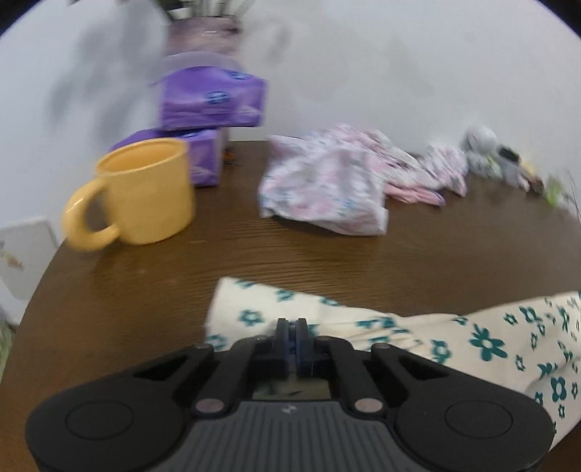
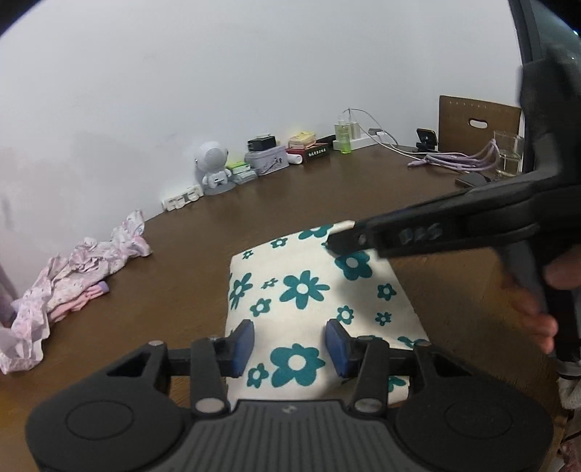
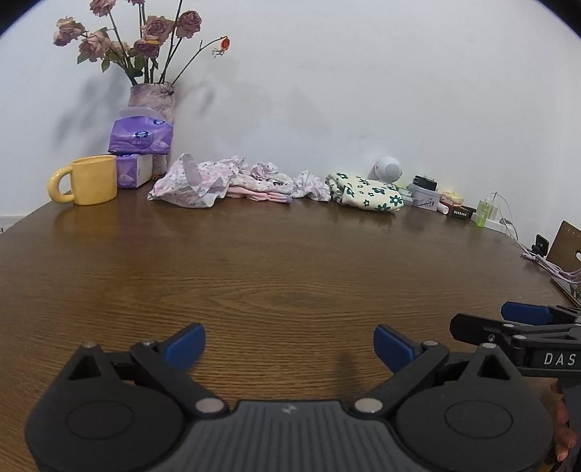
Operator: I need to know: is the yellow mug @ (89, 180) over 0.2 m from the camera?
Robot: yes
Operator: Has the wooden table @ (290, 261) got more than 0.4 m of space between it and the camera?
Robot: no
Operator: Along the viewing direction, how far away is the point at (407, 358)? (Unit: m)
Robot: roughly 0.103 m
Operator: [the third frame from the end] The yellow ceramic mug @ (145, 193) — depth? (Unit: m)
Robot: roughly 0.204 m
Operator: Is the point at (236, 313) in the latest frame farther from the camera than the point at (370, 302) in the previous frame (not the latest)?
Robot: yes
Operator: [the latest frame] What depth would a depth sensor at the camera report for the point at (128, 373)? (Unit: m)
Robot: roughly 0.081 m
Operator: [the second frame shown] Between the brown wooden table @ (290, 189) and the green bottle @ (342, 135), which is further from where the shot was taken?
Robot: the green bottle
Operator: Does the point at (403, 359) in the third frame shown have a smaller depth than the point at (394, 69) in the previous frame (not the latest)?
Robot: yes
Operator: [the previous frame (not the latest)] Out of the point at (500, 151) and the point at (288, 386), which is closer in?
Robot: the point at (288, 386)
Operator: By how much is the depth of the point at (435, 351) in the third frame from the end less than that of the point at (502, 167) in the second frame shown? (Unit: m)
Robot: 0.295 m
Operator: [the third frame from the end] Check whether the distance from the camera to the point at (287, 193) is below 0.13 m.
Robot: no
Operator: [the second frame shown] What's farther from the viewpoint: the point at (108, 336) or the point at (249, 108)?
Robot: the point at (249, 108)
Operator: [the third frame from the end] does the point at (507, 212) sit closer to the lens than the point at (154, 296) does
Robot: no
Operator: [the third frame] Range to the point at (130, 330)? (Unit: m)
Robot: roughly 0.166 m
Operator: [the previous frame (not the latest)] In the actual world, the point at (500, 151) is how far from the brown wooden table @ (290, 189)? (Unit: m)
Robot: roughly 0.488 m
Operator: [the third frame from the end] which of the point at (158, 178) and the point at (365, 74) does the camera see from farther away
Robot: the point at (365, 74)
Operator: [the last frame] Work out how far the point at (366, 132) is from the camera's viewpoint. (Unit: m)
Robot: roughly 0.731 m
